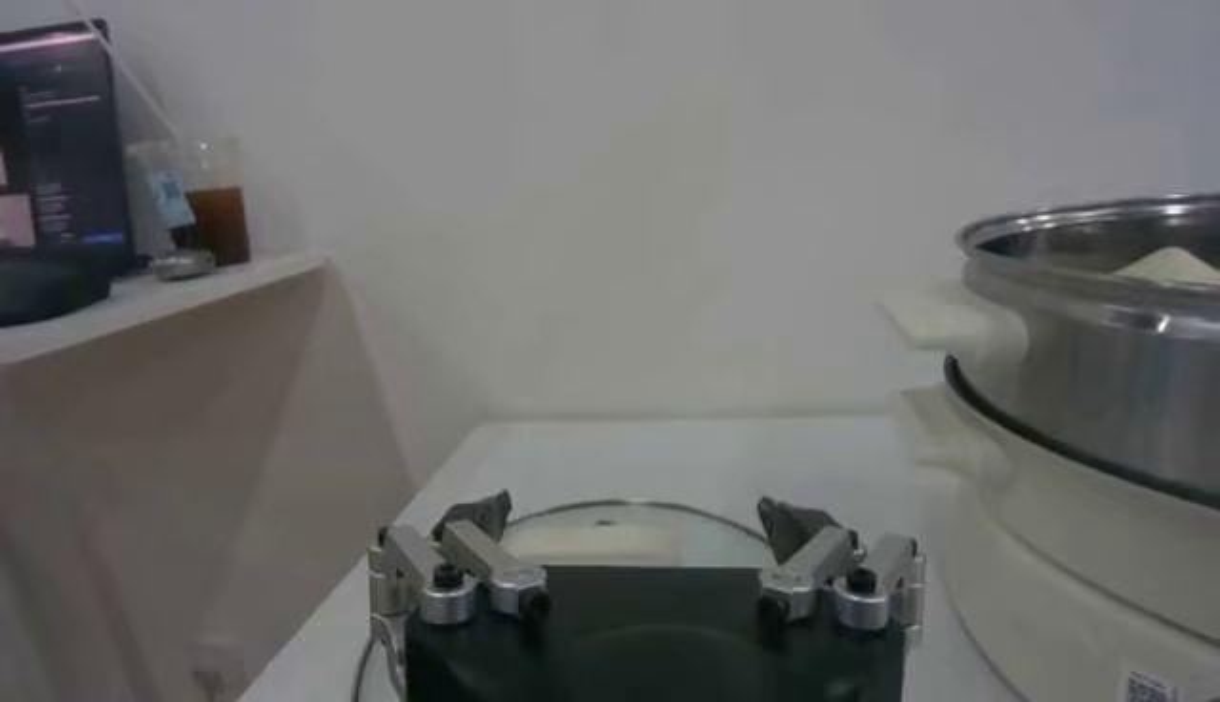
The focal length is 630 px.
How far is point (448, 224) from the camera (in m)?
0.665
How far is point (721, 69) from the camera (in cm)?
57.0
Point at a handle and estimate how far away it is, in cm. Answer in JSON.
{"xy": [946, 321], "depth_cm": 27.9}
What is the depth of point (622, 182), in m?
0.618
